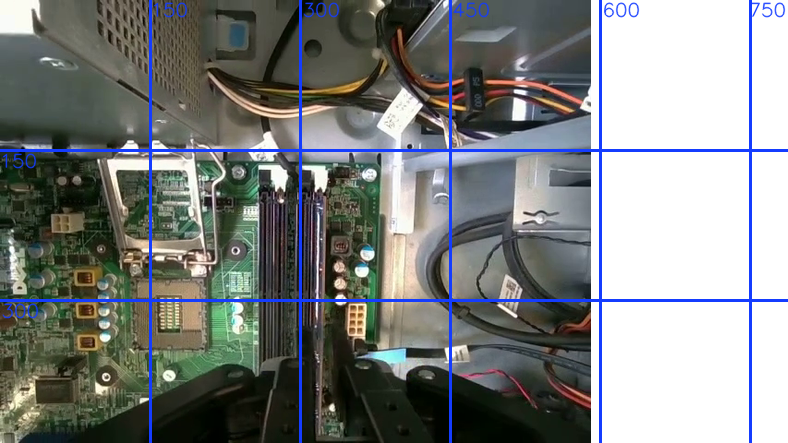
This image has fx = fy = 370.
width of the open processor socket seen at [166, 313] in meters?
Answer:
Roughly 0.040 m.
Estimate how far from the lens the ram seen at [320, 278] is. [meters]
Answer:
Depth: 0.191 m.
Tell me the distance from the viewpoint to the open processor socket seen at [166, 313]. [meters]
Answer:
The open processor socket seen at [166, 313] sits about 0.207 m away.
